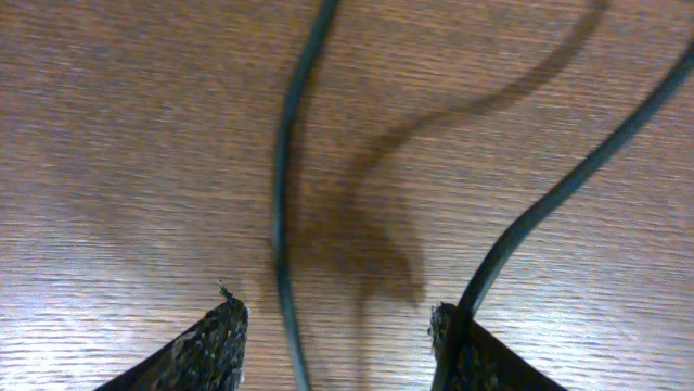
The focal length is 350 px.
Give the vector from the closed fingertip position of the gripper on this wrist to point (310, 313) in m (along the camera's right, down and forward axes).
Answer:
(-0.010, 0.002, 0.012)

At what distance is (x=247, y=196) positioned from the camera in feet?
0.33

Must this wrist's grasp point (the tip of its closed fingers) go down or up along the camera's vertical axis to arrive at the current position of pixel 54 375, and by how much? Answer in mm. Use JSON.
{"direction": "down", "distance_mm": 21}

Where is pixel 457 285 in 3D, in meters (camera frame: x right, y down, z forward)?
(0.034, 0.028, 0.108)

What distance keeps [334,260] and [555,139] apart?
0.245 ft

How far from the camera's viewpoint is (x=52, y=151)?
0.317 ft

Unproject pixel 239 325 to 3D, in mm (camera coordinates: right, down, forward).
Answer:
(-27, 32, 86)

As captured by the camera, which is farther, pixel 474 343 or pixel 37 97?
pixel 37 97

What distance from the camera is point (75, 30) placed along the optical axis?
0.09m

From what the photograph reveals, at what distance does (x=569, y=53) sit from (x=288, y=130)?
8.4cm

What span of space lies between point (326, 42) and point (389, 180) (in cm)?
4.2

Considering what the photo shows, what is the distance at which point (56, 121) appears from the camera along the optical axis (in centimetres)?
9.6

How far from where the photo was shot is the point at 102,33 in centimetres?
9.3

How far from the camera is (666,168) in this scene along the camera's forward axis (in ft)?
0.35

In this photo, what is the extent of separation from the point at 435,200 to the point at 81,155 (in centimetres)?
10.1

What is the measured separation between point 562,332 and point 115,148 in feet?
0.48

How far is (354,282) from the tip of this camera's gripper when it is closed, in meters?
0.01

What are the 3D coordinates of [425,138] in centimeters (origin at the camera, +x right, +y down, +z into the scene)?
(2.2, -1.6, 10.2)

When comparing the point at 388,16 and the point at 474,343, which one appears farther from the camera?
the point at 388,16

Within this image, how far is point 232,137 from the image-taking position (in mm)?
99

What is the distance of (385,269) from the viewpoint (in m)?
0.11

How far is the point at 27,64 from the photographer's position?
93 millimetres

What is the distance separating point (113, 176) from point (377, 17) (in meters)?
0.09

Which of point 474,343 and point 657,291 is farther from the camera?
point 657,291

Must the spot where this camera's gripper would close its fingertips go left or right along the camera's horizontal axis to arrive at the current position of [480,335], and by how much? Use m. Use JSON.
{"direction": "right", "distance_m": 0.029}
